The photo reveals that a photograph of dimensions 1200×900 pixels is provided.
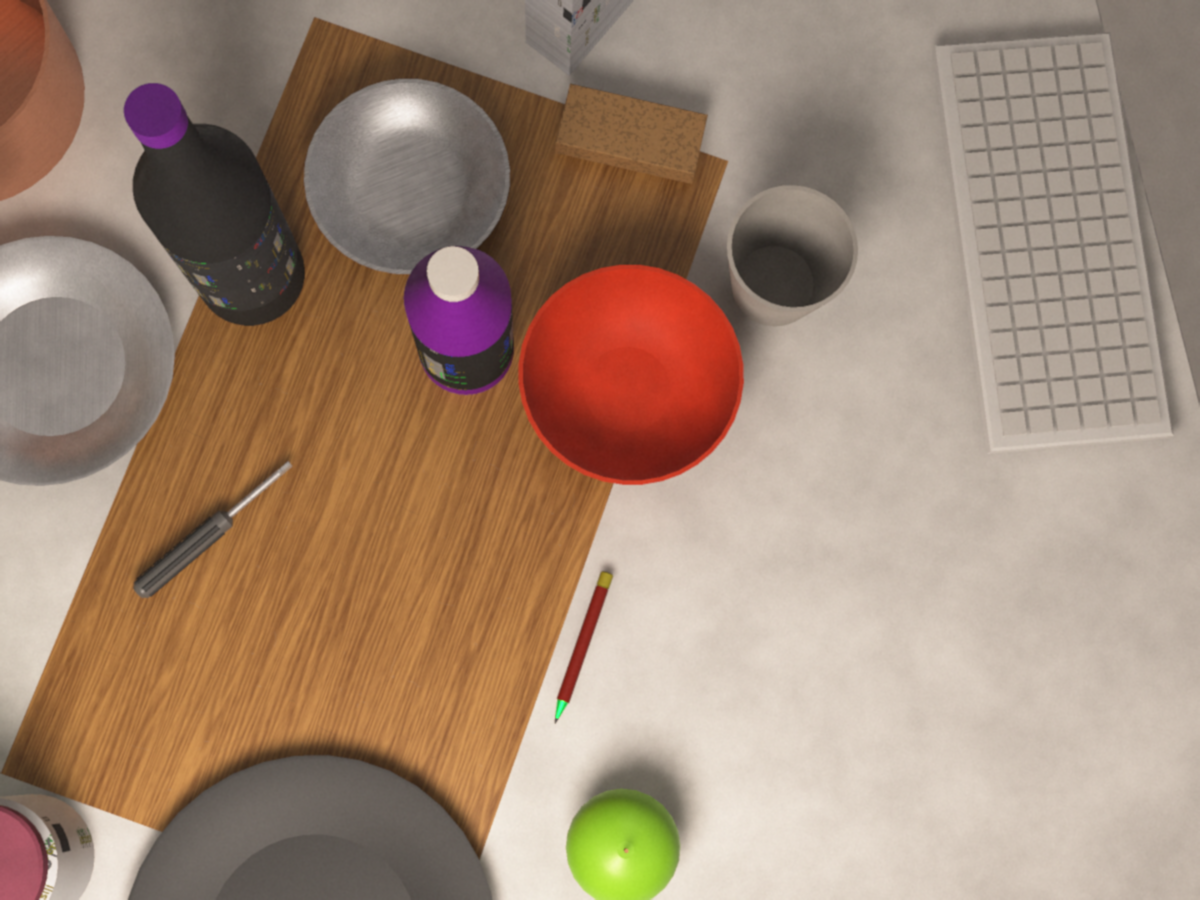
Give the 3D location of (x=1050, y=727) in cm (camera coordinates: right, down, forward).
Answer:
(30.7, 18.9, 112.6)

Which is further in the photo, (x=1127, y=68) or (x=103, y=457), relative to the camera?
(x=1127, y=68)

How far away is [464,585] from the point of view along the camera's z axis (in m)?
1.13

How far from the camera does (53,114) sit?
112.5cm

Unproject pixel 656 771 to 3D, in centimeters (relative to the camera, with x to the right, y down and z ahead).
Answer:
(3.8, 21.6, 111.2)

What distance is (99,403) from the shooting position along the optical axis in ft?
3.74

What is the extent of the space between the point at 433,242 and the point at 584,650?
1.000 ft

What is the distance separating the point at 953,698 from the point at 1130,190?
385 millimetres

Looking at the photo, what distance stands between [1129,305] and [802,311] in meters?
0.25

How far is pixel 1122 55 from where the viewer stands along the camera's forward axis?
203.4cm

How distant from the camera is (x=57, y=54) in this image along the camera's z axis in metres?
1.11

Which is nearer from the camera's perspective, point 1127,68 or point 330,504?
point 330,504

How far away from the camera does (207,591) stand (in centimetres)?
112.2

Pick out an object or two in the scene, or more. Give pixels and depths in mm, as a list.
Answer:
- bottle (461, 319): 1003 mm

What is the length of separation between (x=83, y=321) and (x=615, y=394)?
1.224 ft

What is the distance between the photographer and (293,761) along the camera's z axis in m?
1.09

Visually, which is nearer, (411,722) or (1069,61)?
(411,722)

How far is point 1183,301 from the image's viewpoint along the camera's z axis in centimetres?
197.9
